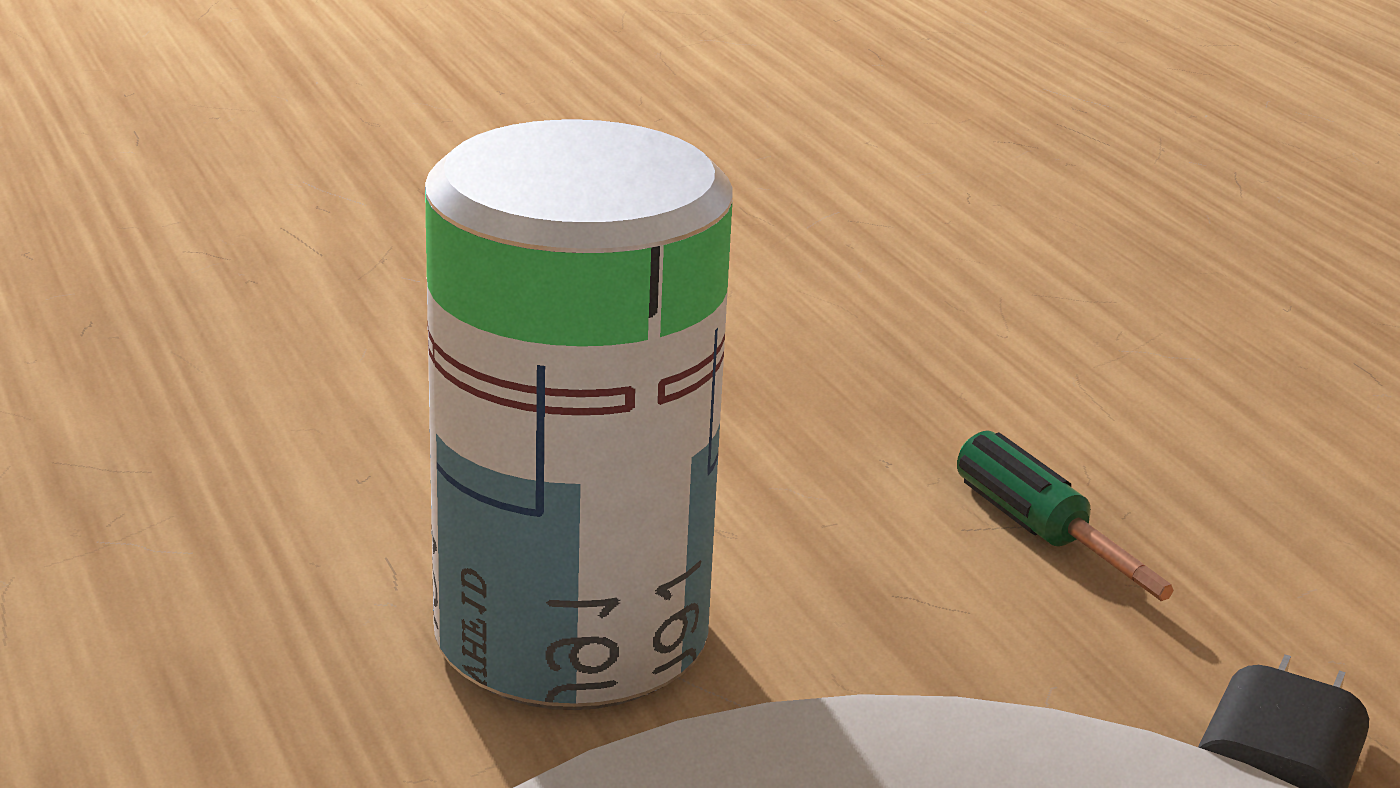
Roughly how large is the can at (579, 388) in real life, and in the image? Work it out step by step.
Physical size ≈ 13.3 cm
Opposite edges: (579, 120), (579, 709)
Apparent size = 709 − 120 = 589 px
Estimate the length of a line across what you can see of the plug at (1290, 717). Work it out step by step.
Physical size ≈ 3.1 cm
Opposite edges: (1225, 691), (1362, 746)
Apparent size = √((1362 − 1225)² + (746 − 691)²) = 148 px
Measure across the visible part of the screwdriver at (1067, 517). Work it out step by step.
Physical size ≈ 1.5 cm
Opposite edges: (1050, 542), (1083, 497)
Apparent size = √((1083 − 1050)² + (542 − 497)²) = 56 px
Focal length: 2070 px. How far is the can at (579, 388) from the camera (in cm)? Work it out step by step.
Distance from the camera = focal length × physical size / apparent size = 2070 × 13.3 / 589 = 46.7 cm
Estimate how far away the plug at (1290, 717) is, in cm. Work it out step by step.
Distance from the camera = focal length × physical size / apparent size = 2070 × 3.1 / 148 = 43.4 cm
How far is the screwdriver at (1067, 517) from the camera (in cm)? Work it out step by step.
Distance from the camera = focal length × physical size / apparent size = 2070 × 1.5 / 56 = 55.4 cm
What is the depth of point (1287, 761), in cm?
44.1
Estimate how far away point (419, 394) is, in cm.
60.6
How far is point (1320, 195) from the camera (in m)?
0.774
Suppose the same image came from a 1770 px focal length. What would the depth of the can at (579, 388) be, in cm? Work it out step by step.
Distance from the camera = focal length × physical size / apparent size = 1770 × 13.3 / 589 = 40.0 cm
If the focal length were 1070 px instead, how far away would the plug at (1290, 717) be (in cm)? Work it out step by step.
Distance from the camera = focal length × physical size / apparent size = 1070 × 3.1 / 148 = 22.4 cm
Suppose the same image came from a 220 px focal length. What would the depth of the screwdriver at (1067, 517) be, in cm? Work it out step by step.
Distance from the camera = focal length × physical size / apparent size = 220 × 1.5 / 56 = 5.9 cm
